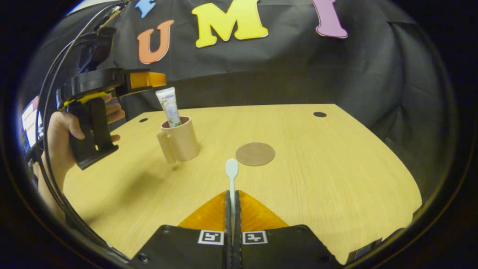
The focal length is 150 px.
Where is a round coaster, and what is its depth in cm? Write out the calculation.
Location: (255, 153)
Endpoints: (235, 154), (274, 154)
Apparent span = 274 - 235 = 39 px
Actual span ~ 9.5 cm
Distance from the camera = focal length * actual span / apparent span = 150 * 9.5 / 39 = 36.5 cm
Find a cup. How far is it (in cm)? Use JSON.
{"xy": [176, 138], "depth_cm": 30.9}
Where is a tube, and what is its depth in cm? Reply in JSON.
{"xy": [166, 94], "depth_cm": 26.2}
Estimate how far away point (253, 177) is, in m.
0.275
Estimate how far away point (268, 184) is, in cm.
25.2
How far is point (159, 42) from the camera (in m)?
0.647
